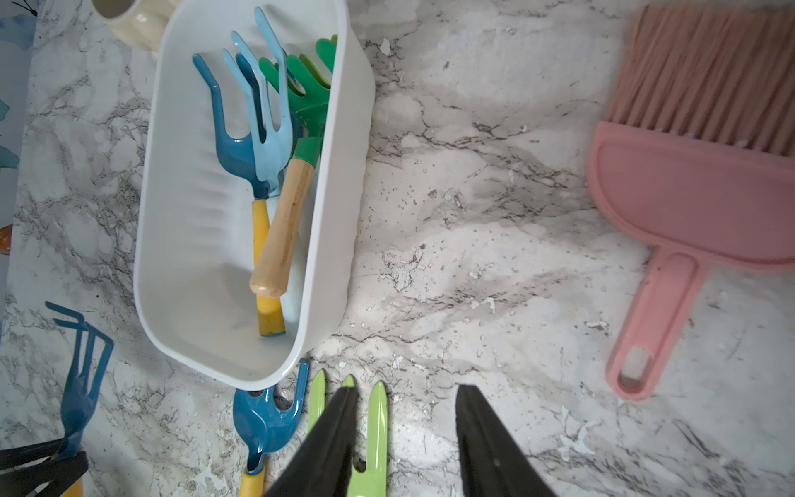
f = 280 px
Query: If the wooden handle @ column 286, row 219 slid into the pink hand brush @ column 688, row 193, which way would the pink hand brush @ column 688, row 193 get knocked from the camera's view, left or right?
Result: right
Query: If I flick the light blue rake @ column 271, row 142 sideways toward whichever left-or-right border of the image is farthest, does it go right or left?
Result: right
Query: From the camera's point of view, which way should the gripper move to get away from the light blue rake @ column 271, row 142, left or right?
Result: right
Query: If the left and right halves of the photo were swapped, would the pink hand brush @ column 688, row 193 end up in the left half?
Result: yes
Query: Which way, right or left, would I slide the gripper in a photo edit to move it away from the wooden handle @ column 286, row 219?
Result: right
